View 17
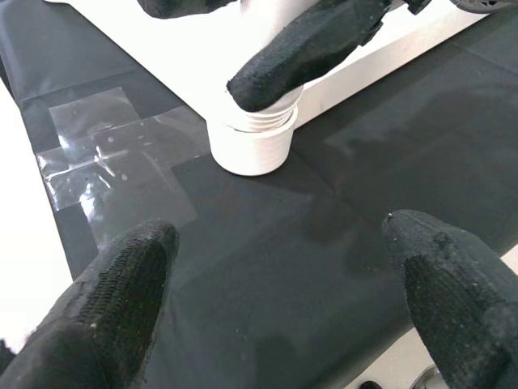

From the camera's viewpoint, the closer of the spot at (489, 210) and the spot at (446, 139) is the spot at (489, 210).
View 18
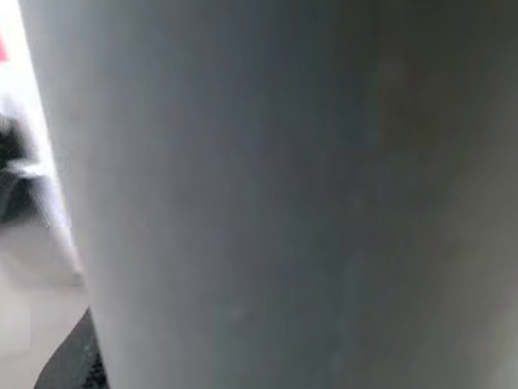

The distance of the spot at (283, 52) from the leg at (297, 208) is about 1.4cm.
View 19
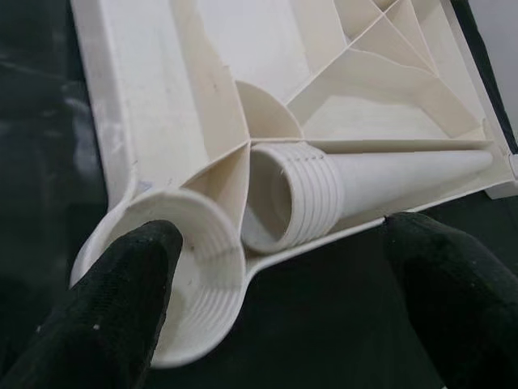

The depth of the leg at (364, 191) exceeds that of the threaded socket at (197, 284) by 4.2cm.
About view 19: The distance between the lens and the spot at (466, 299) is 6.3cm.
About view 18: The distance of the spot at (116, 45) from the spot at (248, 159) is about 1.6cm.
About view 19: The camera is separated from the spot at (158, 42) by 16.5cm.
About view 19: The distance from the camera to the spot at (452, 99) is 33.0cm.
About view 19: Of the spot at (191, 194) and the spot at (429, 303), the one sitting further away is the spot at (191, 194).
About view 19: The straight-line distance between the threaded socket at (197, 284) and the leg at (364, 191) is 9.6cm.
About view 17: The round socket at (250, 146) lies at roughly 20.2cm from the camera.
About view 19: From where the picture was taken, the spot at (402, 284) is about 8.6cm away.
